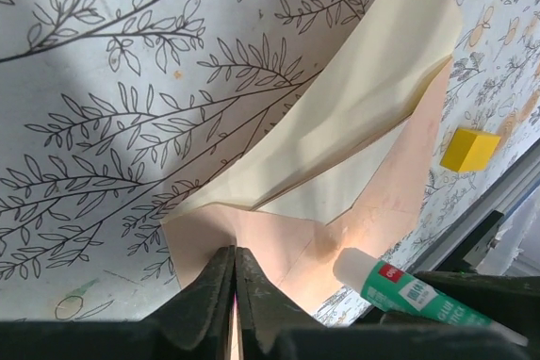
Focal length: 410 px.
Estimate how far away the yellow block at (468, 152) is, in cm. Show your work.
True size ≈ 2.7 cm
Opposite edges: (459, 172), (480, 131)
Size in pixels = sqrt((480 - 459)^2 + (172 - 131)^2) = 46 px
Distance = focal length * true size / size in pixels = 410 * 2.7 / 46 = 24.1 cm
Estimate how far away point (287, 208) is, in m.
0.16
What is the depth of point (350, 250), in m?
0.19
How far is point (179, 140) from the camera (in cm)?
11.3
